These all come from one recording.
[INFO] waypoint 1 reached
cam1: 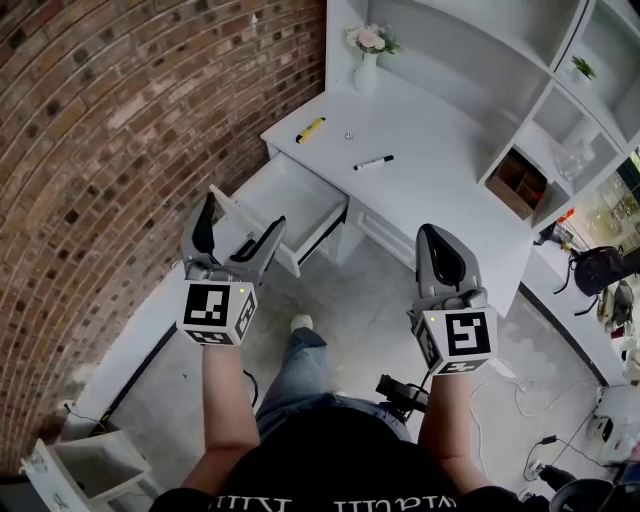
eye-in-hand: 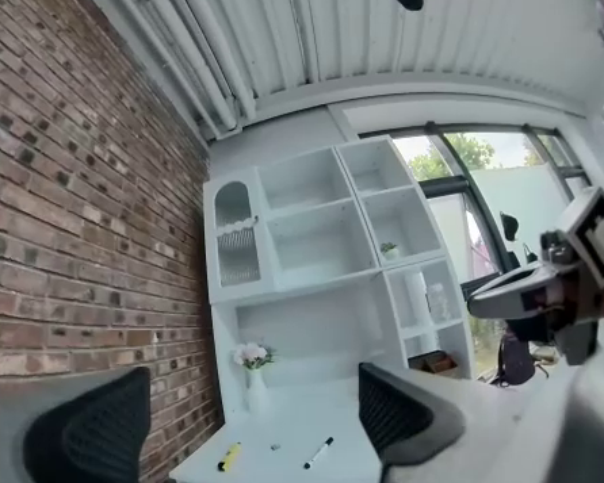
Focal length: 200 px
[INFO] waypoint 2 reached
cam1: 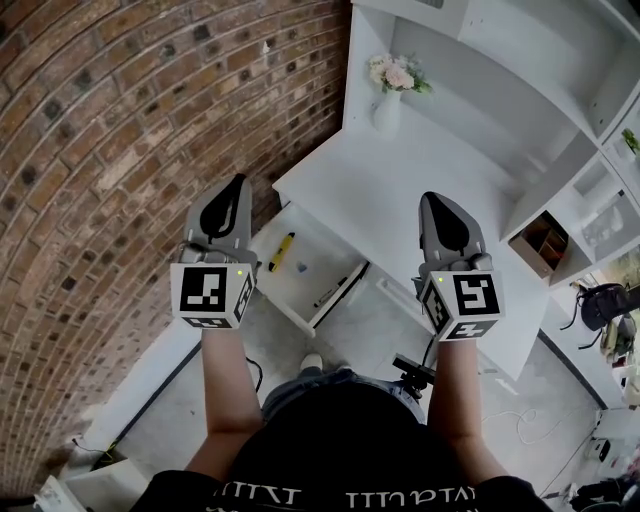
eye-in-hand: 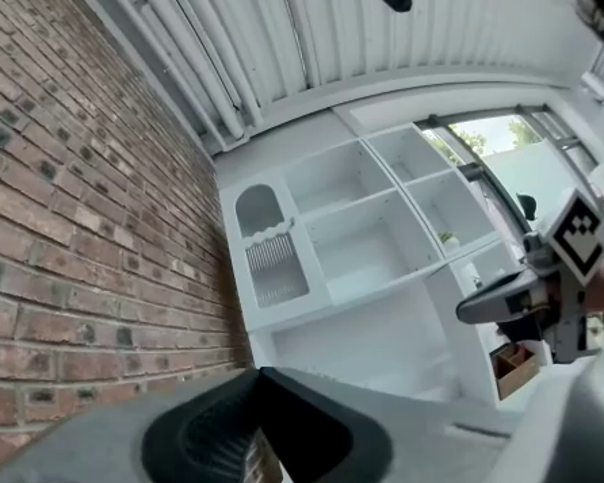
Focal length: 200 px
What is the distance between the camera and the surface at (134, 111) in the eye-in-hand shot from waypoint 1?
approx. 26.1in
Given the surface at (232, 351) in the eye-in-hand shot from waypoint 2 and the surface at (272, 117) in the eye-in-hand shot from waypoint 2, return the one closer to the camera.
the surface at (232, 351) in the eye-in-hand shot from waypoint 2
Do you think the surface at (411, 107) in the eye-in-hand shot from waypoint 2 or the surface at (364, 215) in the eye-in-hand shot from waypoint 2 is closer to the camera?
the surface at (364, 215) in the eye-in-hand shot from waypoint 2
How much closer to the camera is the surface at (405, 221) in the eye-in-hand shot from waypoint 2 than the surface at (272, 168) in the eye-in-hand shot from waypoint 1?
9.1in
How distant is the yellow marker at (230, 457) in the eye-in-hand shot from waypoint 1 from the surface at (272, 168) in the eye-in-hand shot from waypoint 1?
approx. 46.7in
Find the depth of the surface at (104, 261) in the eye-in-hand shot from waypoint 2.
approx. 11.8in
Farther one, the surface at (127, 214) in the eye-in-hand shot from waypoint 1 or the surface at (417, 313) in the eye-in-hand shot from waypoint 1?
the surface at (417, 313) in the eye-in-hand shot from waypoint 1
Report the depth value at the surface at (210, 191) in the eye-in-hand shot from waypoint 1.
approx. 38.3in
